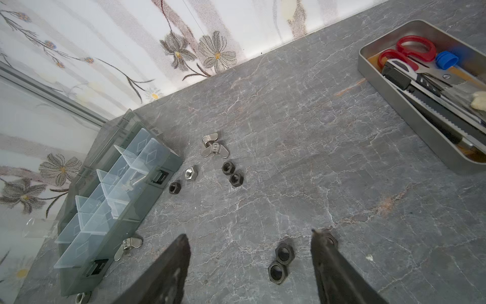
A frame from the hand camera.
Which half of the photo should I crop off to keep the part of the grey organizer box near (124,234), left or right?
right
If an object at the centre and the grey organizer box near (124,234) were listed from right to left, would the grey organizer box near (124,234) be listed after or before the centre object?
after
